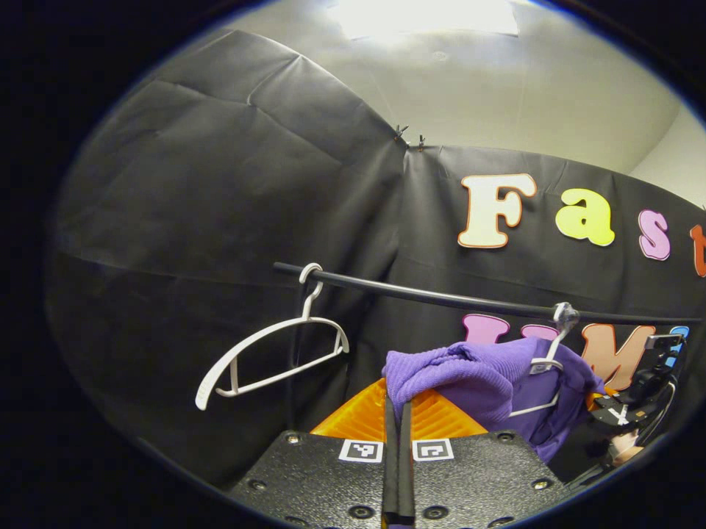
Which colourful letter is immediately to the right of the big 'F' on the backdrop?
The yellow letter 'a' is immediately to the right of the 'F'.
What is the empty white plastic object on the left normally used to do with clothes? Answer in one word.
Hang
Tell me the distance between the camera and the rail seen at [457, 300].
around 25.0 cm
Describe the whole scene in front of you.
A black rod runs across the view in front of a black backdrop, with an empty white hanger on the left and a purple garment on another hanger to the right. Large colourful letters are stuck on the backdrop, and another robotic device is visible at the right edge. Your own gripper, with orange fingers and black-and-white markers, is at the bottom, by the purple fabric.
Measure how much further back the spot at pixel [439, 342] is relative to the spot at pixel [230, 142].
around 31.6 cm
